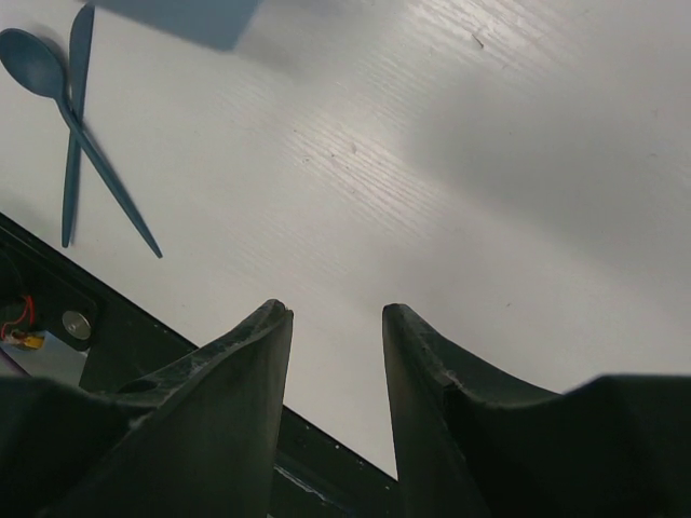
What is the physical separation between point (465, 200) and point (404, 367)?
6.68 inches

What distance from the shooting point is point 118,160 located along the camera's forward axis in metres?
0.308

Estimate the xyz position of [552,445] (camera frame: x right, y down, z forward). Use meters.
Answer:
(0.020, 0.019, 0.041)

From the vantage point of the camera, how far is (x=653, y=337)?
254 mm

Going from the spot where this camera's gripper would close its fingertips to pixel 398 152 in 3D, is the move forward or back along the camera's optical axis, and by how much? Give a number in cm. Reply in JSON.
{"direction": "forward", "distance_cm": 10.3}

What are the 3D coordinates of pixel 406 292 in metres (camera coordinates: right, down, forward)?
(0.043, 0.025, 0.287)

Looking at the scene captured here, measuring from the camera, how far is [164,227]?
321 millimetres

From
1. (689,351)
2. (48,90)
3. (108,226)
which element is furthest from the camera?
(108,226)

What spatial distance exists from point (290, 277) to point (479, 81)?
0.176 m

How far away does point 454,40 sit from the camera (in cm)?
22.2

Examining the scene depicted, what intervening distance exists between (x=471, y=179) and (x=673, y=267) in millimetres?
123

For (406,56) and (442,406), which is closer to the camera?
(442,406)

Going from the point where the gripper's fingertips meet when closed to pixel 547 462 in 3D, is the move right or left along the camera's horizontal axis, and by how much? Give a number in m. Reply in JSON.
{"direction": "right", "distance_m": 0.023}

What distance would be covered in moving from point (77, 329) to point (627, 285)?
17.02 inches

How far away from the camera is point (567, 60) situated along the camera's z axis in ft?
0.698

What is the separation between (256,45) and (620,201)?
226 millimetres

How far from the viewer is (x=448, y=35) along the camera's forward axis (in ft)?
0.728

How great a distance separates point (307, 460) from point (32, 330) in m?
0.292

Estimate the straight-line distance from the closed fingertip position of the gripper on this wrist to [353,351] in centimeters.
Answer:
17.7

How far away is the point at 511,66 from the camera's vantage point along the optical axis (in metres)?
0.220

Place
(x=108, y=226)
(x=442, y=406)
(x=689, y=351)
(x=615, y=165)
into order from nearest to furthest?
(x=442, y=406)
(x=615, y=165)
(x=689, y=351)
(x=108, y=226)

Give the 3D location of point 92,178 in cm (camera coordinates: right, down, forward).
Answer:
(-19.1, -5.9, 32.1)

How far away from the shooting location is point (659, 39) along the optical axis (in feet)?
0.655

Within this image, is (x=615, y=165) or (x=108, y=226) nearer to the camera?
(x=615, y=165)

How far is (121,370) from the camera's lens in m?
0.397

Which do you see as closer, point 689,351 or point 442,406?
point 442,406

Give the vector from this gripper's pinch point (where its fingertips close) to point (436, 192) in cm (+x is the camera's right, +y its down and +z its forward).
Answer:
(5.9, -5.7, 10.7)
